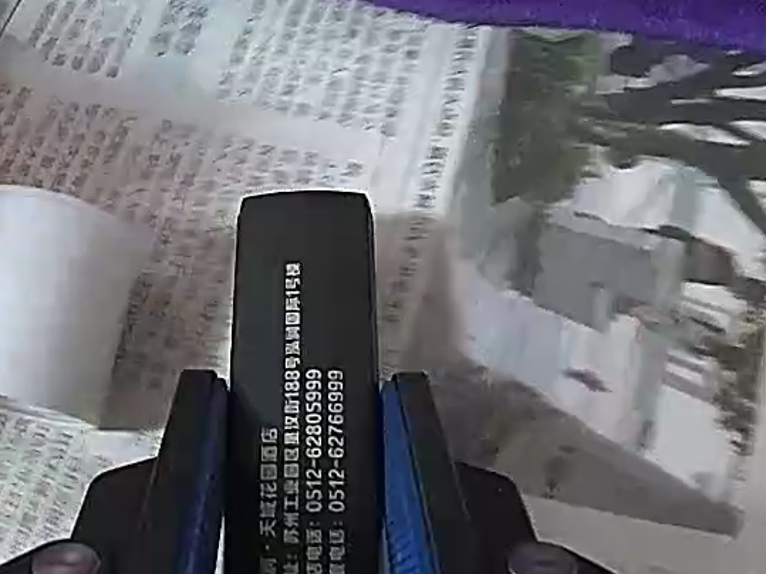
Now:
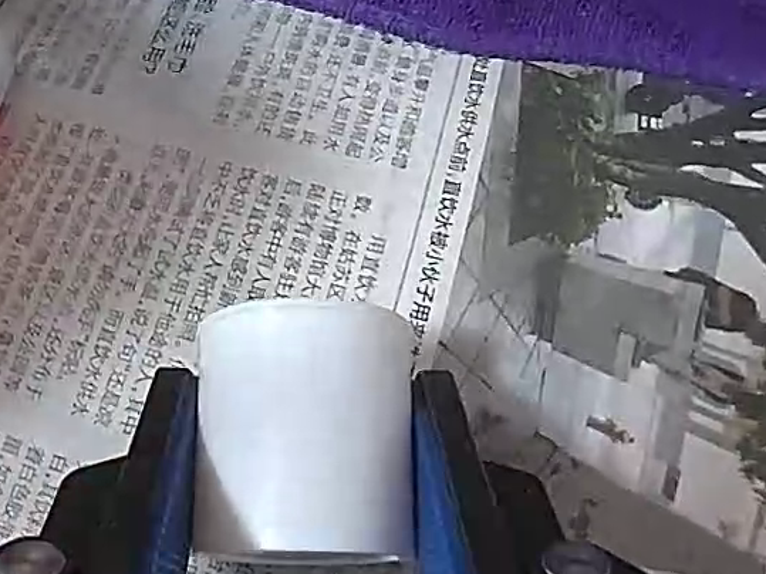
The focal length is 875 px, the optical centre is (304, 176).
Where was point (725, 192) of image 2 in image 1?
[707, 150]
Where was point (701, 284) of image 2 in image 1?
[680, 241]
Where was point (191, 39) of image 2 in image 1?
[196, 20]
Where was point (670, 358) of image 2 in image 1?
[648, 311]
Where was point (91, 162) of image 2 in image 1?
[104, 138]
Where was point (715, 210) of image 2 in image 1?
[696, 168]
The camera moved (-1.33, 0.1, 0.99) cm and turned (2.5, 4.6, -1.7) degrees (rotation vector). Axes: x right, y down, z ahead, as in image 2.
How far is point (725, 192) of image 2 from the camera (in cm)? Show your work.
In image 1: (707, 150)
Lens distortion: too large to triangulate
Estimated depth ≈ 14.2 cm
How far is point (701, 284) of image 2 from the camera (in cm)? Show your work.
In image 1: (680, 241)
Lens distortion: too large to triangulate
Estimated depth ≈ 13.5 cm
